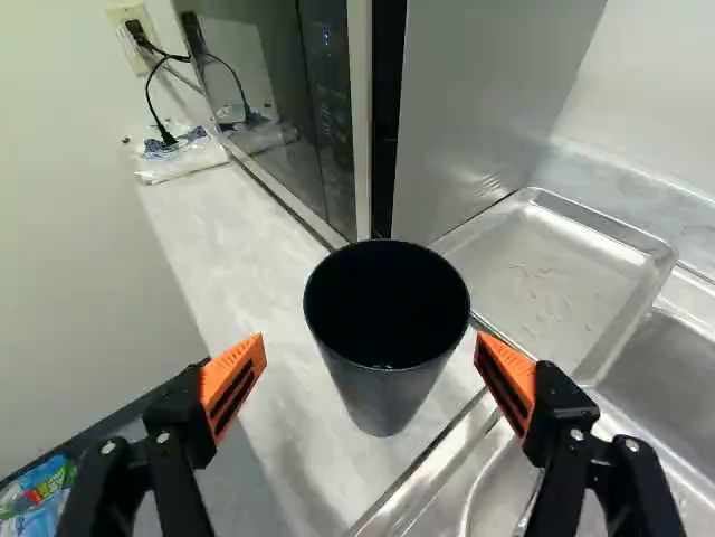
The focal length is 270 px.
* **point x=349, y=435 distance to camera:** 0.252 meters
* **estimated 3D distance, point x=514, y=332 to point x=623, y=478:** 0.229 meters
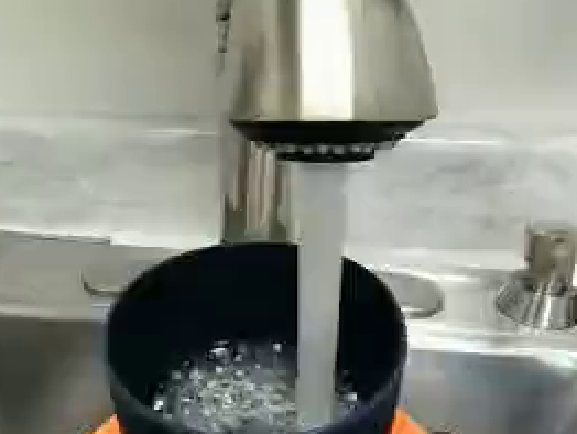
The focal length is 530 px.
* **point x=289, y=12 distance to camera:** 0.133 meters
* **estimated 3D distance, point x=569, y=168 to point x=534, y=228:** 0.082 meters
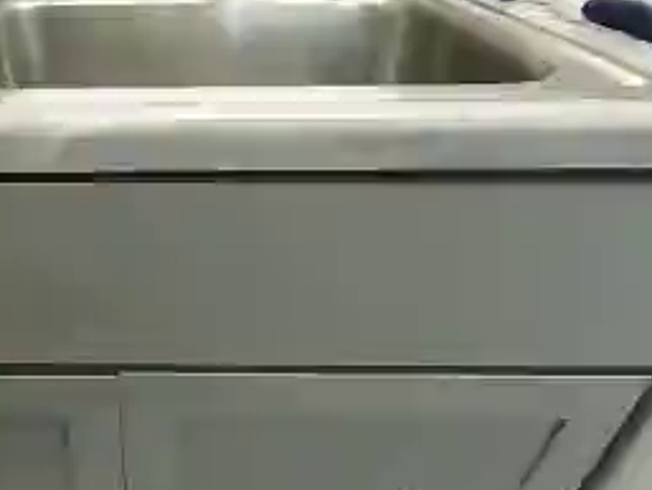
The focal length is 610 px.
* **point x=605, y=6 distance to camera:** 0.697 meters
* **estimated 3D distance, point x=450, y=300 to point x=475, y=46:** 0.302 meters
